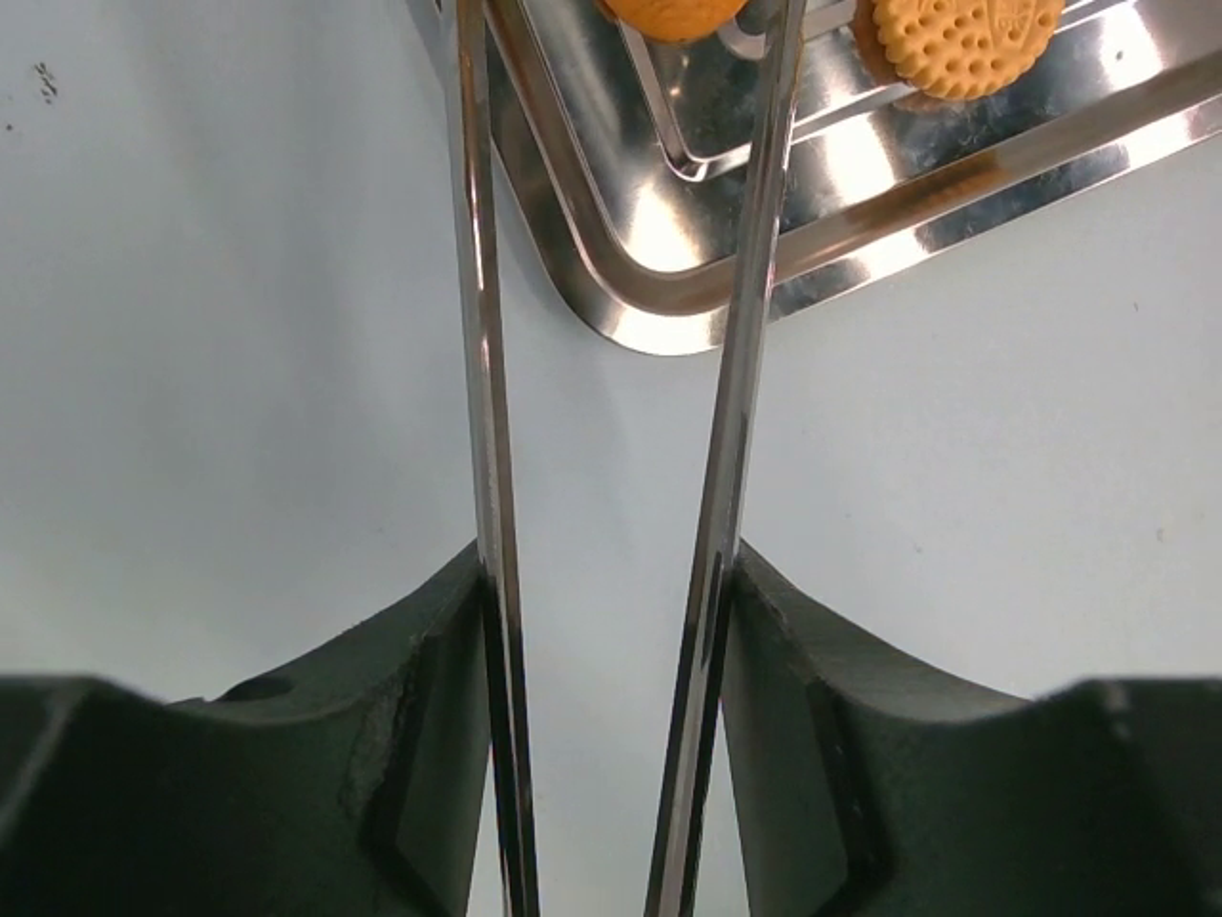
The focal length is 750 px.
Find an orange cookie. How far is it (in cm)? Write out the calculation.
Location: (961, 48)
Opposite edges: (886, 49), (1043, 49)
Size in the image = 1043 - 886 = 157 px
Real size ~ 4.0 cm
Depth = focal length * real size / size in the image = 750 * 4.0 / 157 = 19.1 cm
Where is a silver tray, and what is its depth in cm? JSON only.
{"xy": [621, 132], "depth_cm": 19.0}
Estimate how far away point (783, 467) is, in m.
0.221
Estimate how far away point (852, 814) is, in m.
0.061
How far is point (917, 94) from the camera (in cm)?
19.6
